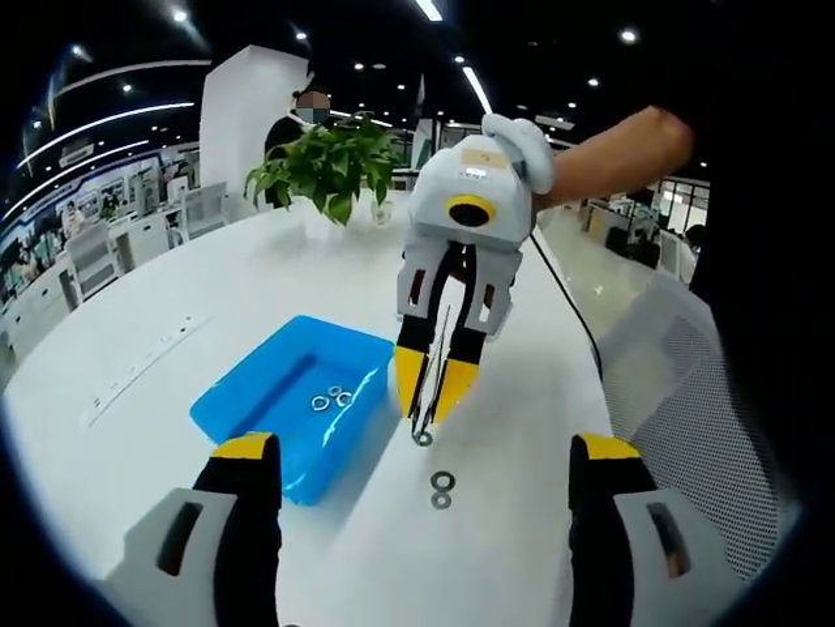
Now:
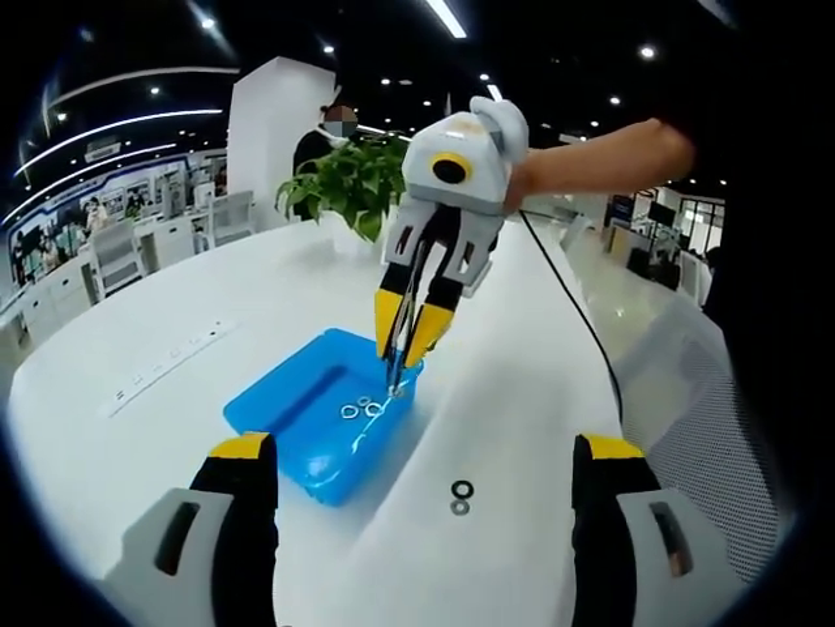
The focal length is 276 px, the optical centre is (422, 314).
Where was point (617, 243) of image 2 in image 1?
[595, 222]
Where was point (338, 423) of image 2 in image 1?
[309, 416]
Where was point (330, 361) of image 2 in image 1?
[299, 350]
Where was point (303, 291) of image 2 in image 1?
[273, 280]
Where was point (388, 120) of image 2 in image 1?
[361, 105]
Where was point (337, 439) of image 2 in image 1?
[308, 433]
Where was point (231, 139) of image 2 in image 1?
[203, 131]
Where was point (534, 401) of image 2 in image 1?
[514, 383]
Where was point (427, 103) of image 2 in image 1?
[401, 87]
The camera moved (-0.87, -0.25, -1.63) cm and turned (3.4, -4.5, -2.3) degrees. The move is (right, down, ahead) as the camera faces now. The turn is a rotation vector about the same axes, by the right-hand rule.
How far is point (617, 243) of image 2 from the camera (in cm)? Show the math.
In image 1: (595, 222)
Lens distortion: too large to triangulate
Estimated depth ≈ 405.4 cm
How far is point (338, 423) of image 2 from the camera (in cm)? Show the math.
In image 1: (309, 416)
Lens distortion: too large to triangulate
Estimated depth ≈ 25.1 cm
